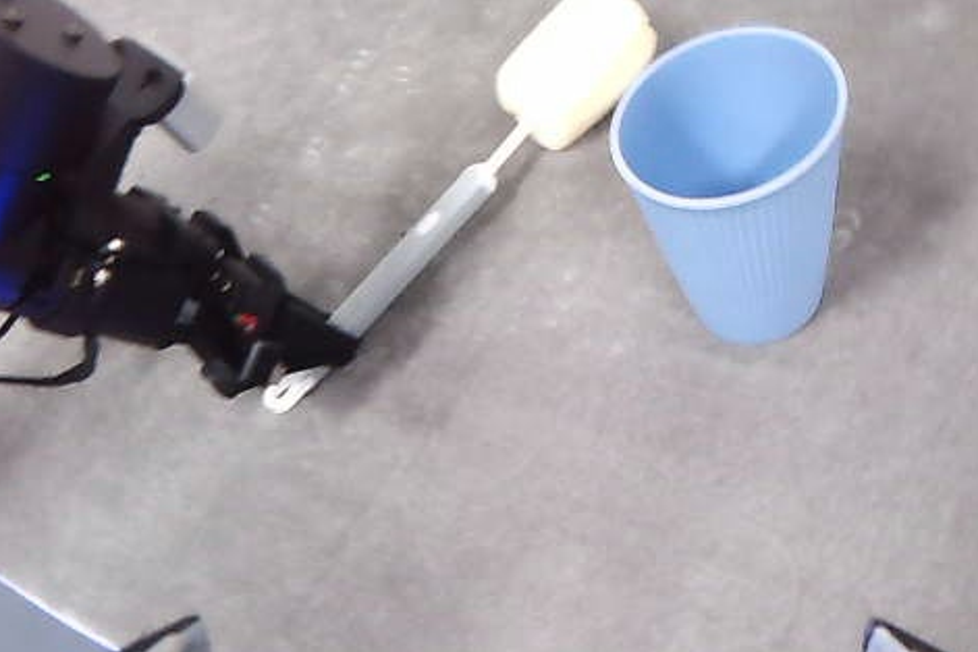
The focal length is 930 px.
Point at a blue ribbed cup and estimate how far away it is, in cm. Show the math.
Pixel: (727, 129)
Opposite edges: (704, 322), (739, 28)
Size in the image = sqrt((739 - 704)**2 + (322 - 28)**2) = 296 px
Real size ~ 11.3 cm
Distance from the camera = focal length * real size / size in the image = 930 * 11.3 / 296 = 35.5 cm
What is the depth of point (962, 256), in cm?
39.0
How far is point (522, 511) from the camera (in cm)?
40.4
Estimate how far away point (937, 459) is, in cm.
35.6
